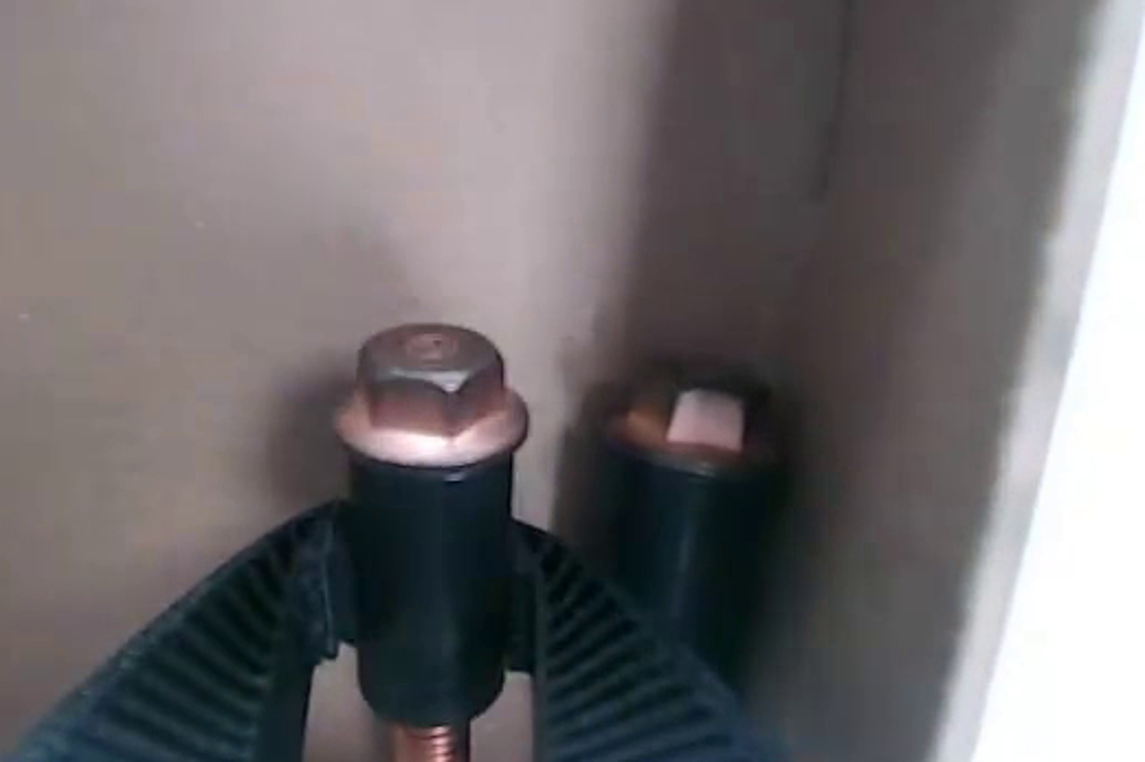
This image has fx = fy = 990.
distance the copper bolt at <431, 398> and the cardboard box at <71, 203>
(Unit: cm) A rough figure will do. 6 centimeters
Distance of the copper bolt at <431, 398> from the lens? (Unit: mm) 108 millimeters
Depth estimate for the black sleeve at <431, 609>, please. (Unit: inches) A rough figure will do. 5 inches
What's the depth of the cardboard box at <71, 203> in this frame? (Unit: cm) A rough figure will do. 13 centimeters
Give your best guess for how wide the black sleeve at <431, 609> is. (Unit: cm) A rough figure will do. 2 centimeters
